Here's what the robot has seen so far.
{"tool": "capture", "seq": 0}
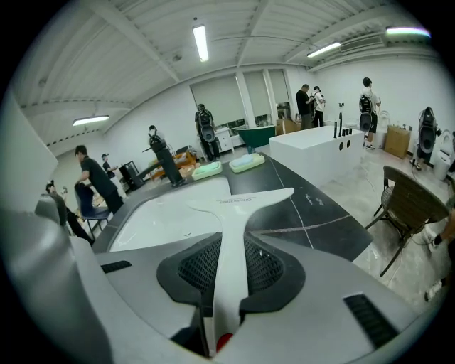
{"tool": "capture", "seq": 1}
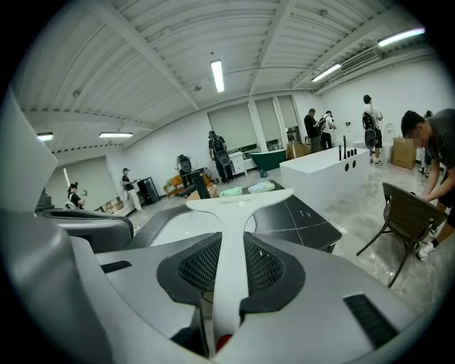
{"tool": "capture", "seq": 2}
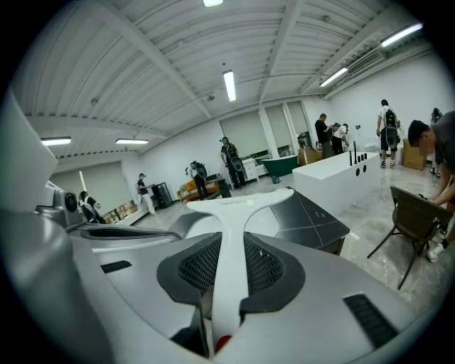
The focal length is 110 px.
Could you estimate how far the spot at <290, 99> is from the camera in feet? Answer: 10.4ft from the camera.
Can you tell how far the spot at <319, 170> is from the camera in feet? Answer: The depth is 3.9ft.
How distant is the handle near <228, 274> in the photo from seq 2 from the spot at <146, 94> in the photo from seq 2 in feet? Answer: Somewhere around 9.3ft.
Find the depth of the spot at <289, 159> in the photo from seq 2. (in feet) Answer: 10.2ft or so.
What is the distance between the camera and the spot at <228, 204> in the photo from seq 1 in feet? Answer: It's 0.4ft away.
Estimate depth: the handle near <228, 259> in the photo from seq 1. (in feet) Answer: Roughly 0.3ft.
